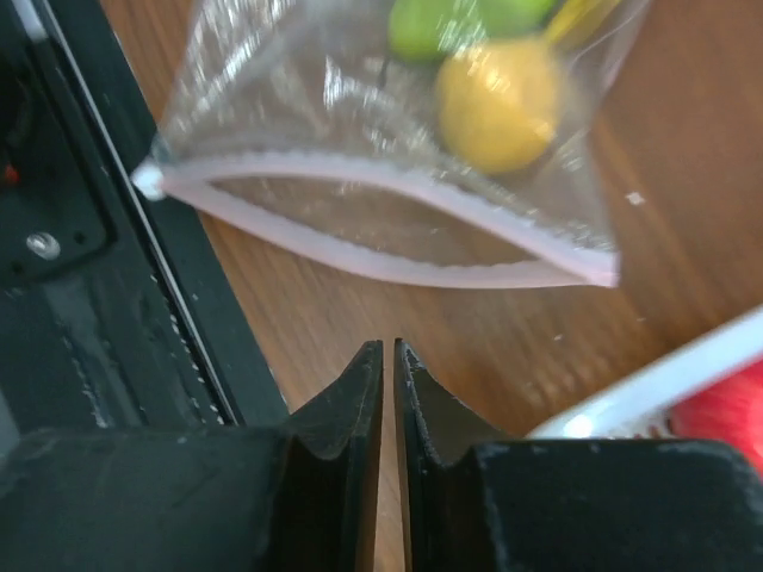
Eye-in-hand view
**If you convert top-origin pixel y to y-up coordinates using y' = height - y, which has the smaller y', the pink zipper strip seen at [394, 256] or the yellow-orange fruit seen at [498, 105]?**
the pink zipper strip

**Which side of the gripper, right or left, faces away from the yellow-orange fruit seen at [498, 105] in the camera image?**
left

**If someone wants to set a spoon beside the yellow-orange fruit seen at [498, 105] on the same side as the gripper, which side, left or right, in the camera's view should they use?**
left

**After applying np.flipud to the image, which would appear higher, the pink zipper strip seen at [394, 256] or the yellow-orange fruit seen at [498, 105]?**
the pink zipper strip

